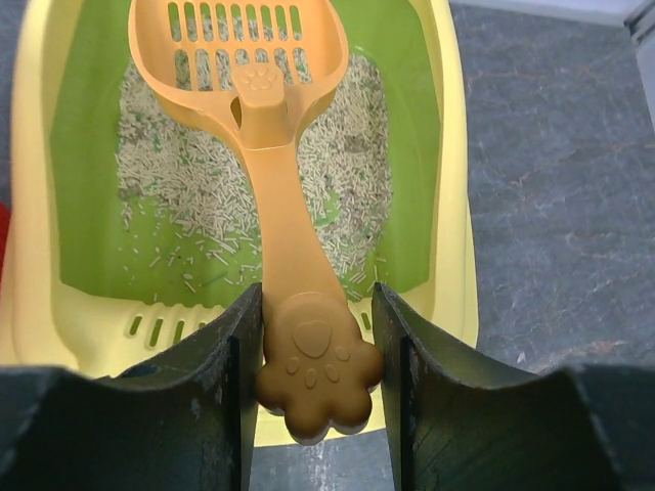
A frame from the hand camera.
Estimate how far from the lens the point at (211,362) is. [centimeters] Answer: 8.1
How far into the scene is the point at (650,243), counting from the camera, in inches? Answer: 15.1
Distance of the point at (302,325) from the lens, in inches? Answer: 4.6
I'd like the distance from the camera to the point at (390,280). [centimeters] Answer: 33.2
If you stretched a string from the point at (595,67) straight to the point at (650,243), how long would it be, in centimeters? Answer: 20.7
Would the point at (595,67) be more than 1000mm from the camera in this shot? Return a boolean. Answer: false
